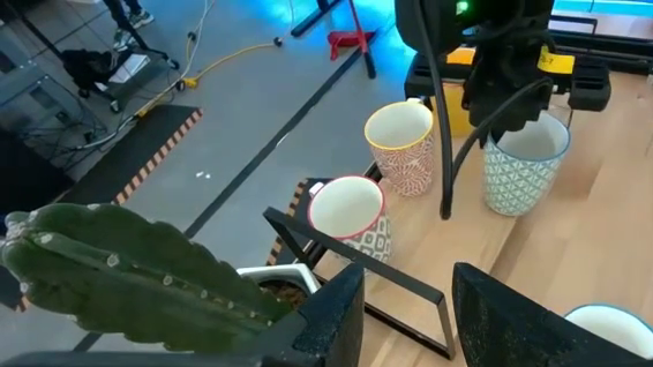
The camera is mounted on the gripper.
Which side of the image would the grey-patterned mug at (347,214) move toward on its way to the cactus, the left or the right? left
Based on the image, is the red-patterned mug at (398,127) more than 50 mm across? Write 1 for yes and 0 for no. 1
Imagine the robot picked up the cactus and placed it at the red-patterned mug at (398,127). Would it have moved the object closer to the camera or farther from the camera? farther
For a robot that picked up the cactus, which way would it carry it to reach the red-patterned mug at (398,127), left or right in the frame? right
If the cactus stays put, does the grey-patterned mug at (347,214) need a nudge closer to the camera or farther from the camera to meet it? closer
